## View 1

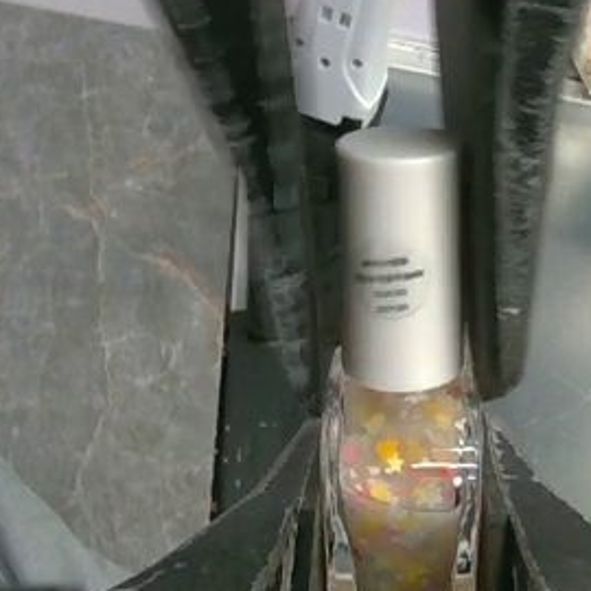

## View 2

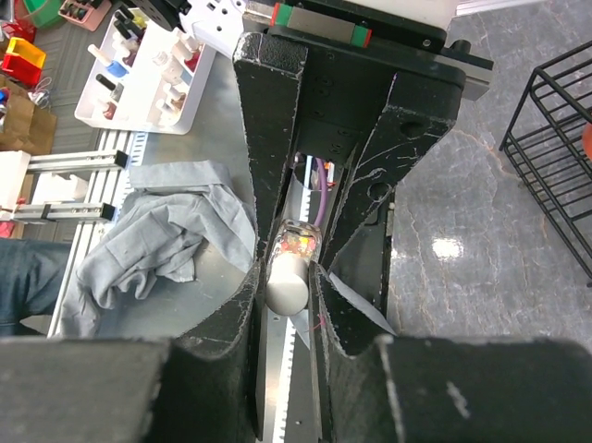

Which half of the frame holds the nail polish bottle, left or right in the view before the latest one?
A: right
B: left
A: right
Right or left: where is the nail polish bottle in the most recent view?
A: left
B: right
A: left
